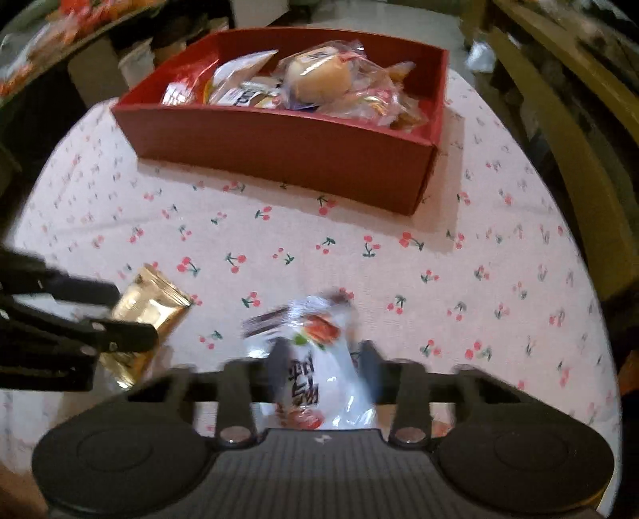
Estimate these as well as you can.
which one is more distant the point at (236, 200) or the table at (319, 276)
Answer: point at (236, 200)
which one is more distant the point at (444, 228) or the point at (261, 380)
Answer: point at (444, 228)
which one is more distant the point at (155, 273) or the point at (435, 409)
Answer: point at (155, 273)
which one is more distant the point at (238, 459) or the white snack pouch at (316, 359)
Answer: white snack pouch at (316, 359)
